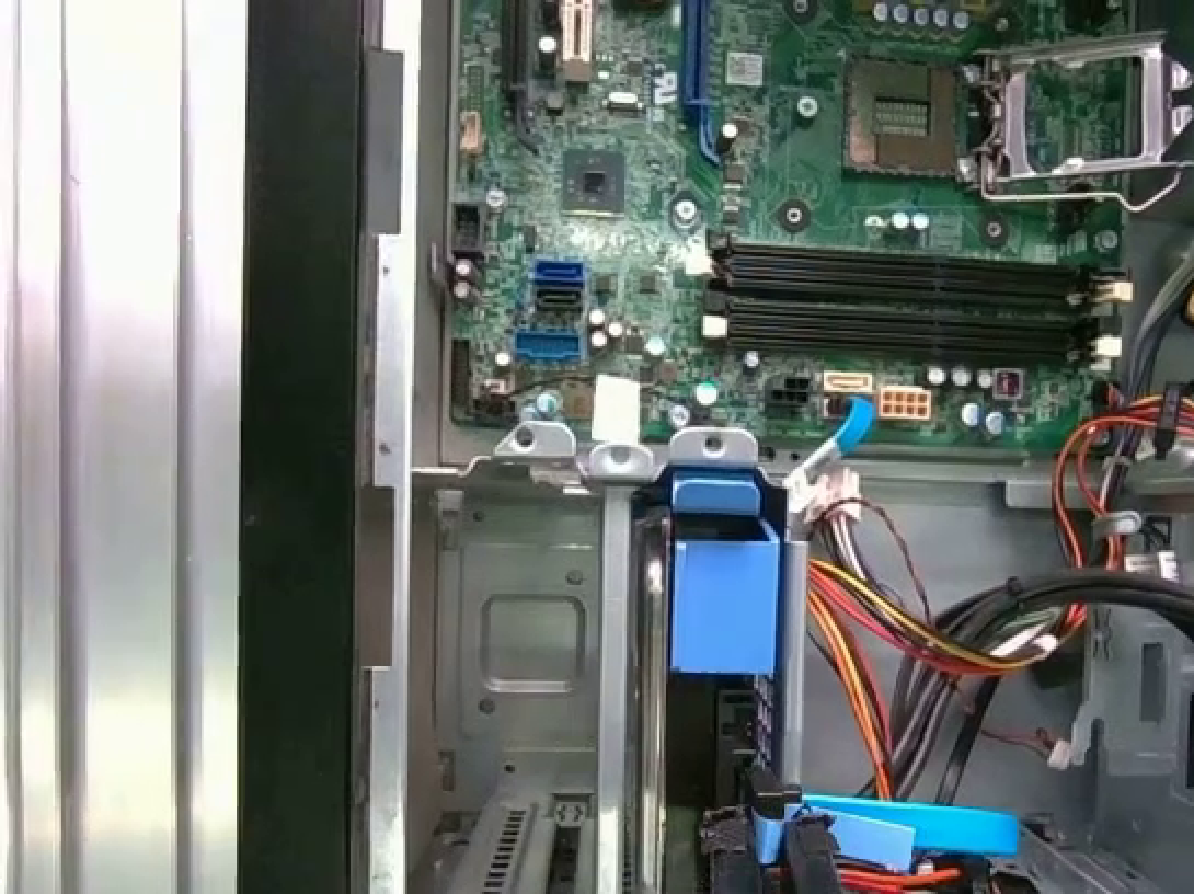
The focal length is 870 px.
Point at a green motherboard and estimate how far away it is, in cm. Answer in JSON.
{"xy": [658, 196], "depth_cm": 30.6}
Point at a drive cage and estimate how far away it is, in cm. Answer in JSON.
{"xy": [515, 656], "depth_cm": 32.1}
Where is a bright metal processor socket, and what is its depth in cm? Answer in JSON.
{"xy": [1074, 110], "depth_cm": 32.0}
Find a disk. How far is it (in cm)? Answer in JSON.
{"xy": [708, 746], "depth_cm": 17.6}
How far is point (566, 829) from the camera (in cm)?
28.6
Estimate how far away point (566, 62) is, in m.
0.29
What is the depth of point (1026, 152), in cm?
31.7
